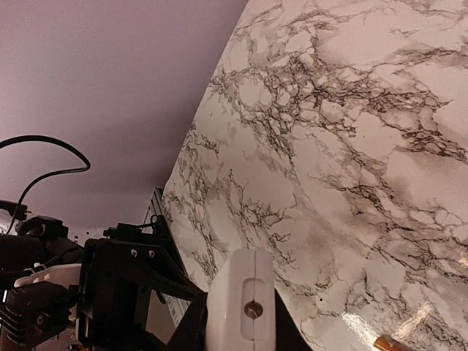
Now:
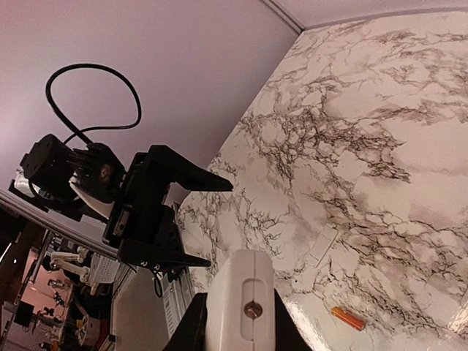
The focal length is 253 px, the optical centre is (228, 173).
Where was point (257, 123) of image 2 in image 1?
[231, 82]
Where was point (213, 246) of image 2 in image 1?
[208, 246]
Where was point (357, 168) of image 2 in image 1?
[387, 139]
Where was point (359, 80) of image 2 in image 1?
[361, 12]
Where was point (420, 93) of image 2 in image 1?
[456, 28]
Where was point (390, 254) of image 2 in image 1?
[447, 269]
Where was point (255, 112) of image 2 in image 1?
[227, 68]
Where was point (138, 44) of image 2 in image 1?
[72, 21]
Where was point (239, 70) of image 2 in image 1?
[198, 22]
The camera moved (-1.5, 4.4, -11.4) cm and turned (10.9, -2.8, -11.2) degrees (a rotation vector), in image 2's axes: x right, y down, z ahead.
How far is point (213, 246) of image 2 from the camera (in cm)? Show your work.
Match in image 1: (208, 246)
Lens distortion: small
With the camera's turn undone = (208, 246) rotated by (-10.9, 2.8, 11.2) degrees = (200, 296)
Shift in y = 296 − 246 = 50 px
Pixels from centre = 296 − 173 = 123 px
Depth = (focal length × move down − pixels from centre × move ahead) / shift = (253 × 4.4 − 123 × (-11.4)) / 50 = (1113.2 − (-1402.2)) / 50 = 2515.4 / 50 = 50.3 cm
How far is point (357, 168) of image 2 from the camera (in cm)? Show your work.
Match in image 1: (387, 139)
Lens distortion: too large to triangulate
Depth ≈ 31.3 cm
